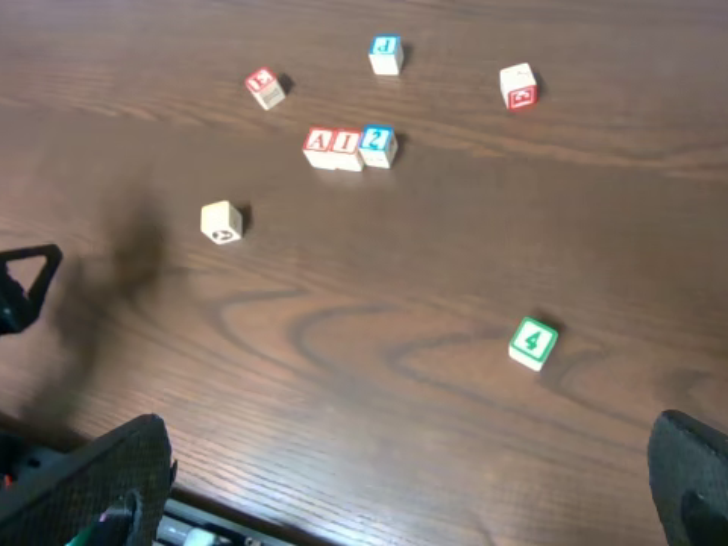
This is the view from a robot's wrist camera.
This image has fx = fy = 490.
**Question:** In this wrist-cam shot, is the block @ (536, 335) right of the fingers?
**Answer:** yes

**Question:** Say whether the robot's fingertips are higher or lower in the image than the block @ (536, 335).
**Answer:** lower

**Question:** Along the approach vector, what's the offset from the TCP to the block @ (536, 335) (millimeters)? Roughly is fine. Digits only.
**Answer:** 266

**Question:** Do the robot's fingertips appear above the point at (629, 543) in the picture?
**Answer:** yes

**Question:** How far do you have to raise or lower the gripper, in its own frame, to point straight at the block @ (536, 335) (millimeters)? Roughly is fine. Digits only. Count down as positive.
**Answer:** 140

